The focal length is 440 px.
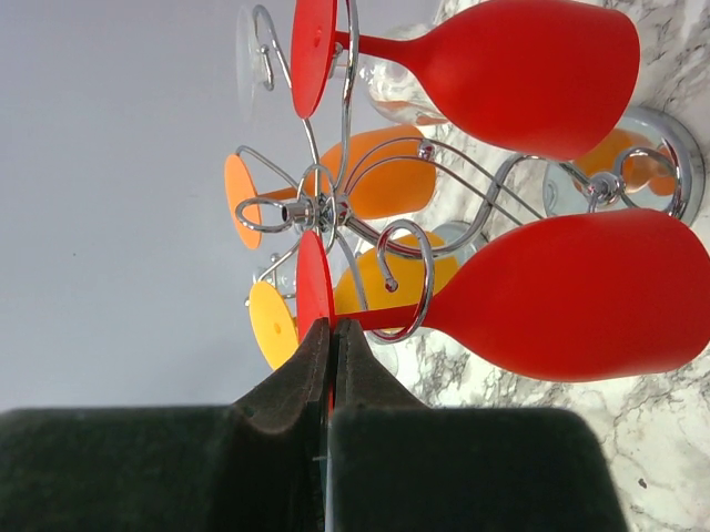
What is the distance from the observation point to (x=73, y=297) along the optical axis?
697mm

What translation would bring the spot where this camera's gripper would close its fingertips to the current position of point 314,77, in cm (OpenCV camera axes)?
(-1.4, -10.6, 4.6)

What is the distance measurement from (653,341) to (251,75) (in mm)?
266

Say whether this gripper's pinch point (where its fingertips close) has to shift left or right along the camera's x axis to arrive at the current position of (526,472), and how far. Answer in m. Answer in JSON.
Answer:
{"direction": "right", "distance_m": 0.017}

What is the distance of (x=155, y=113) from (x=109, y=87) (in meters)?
0.059

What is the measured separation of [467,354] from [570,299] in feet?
1.631

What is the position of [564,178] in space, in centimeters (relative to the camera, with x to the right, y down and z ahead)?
(21.4, -9.4, 45.1)

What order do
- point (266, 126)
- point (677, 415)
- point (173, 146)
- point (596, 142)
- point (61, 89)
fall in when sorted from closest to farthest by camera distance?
1. point (596, 142)
2. point (677, 415)
3. point (61, 89)
4. point (173, 146)
5. point (266, 126)

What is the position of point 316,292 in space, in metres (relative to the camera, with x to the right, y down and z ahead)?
(-0.015, 0.008, 0.153)

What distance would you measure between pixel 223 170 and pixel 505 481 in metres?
0.680

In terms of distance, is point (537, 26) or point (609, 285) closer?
point (609, 285)

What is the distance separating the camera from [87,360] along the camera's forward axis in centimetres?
80.7

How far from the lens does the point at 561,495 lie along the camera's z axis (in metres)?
0.029

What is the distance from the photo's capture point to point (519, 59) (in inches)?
8.17

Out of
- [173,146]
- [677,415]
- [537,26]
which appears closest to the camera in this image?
[537,26]

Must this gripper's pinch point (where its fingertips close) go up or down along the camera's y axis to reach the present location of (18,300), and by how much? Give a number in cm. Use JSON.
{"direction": "down", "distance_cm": 2.9}

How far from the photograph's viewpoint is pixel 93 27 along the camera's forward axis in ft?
1.514

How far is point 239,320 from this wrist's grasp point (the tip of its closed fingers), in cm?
82.0

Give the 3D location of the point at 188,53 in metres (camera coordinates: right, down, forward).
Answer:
(-0.205, -0.260, 0.519)

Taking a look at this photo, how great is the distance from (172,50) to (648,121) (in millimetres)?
507

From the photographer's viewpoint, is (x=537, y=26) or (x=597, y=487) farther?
(x=537, y=26)

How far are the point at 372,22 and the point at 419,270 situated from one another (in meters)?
0.405

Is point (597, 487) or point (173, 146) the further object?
point (173, 146)

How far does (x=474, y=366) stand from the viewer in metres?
0.641

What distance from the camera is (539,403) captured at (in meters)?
0.544

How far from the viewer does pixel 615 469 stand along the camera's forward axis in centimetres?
46.6

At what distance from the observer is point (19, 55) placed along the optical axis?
17.84 inches
